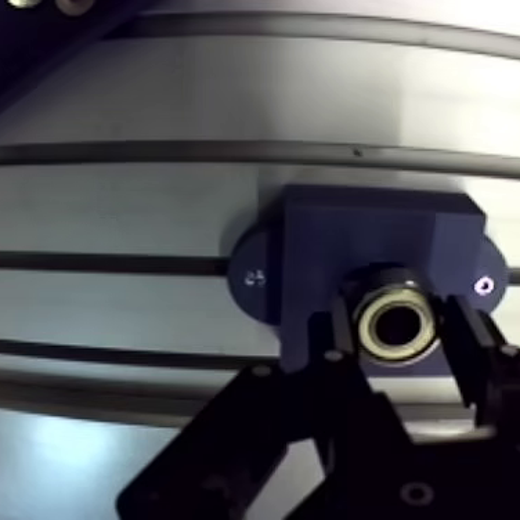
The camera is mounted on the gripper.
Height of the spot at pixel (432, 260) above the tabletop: 2.6 cm
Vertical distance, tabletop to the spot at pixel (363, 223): 2.5 cm
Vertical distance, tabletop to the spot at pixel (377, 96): 0.0 cm
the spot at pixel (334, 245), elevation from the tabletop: 2.7 cm
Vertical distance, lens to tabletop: 20.1 cm
